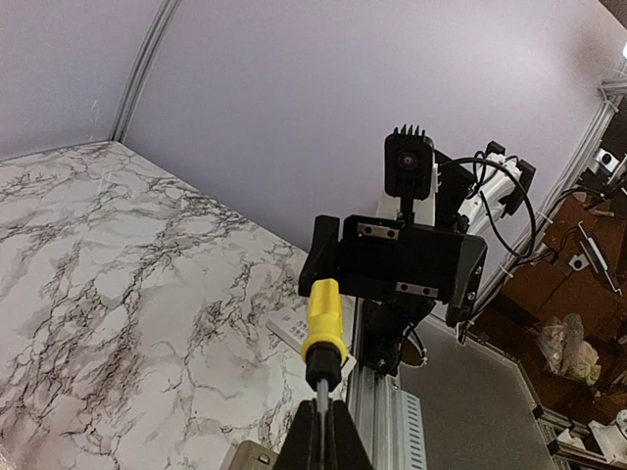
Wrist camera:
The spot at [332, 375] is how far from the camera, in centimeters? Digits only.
11.0
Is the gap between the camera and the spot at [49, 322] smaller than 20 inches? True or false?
true
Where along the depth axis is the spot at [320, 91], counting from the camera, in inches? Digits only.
25.8
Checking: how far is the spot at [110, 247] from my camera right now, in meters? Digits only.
0.412
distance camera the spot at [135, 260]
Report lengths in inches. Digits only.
16.6
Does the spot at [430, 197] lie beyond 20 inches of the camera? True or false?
false
